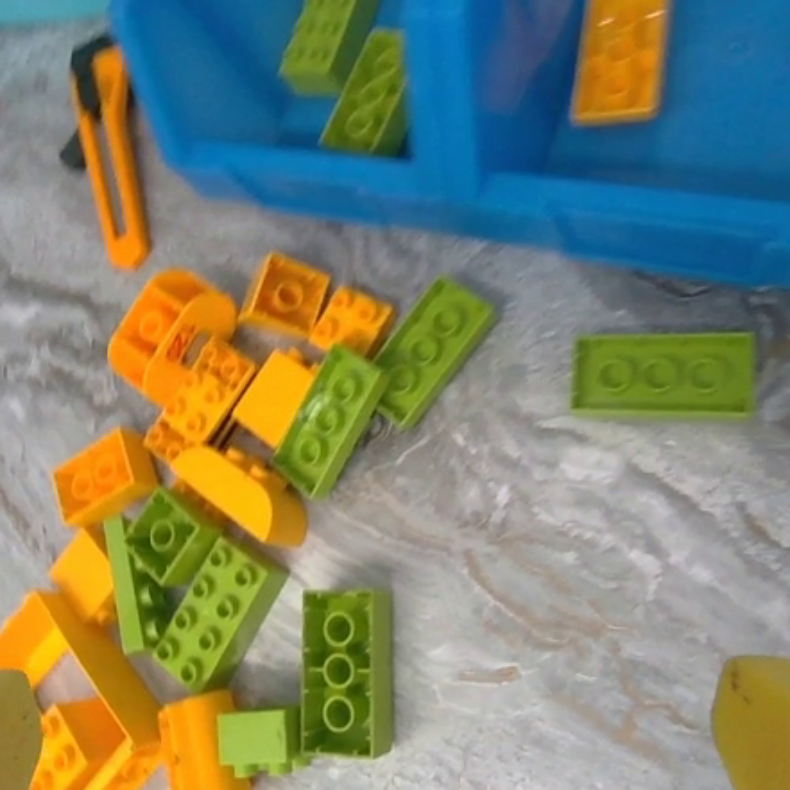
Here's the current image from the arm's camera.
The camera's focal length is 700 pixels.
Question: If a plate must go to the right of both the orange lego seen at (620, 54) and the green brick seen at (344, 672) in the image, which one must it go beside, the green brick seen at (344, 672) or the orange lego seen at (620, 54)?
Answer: The orange lego.

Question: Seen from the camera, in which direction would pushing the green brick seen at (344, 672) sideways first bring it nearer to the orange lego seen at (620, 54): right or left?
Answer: Right.

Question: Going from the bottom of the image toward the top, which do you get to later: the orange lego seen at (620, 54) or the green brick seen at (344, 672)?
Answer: The orange lego.

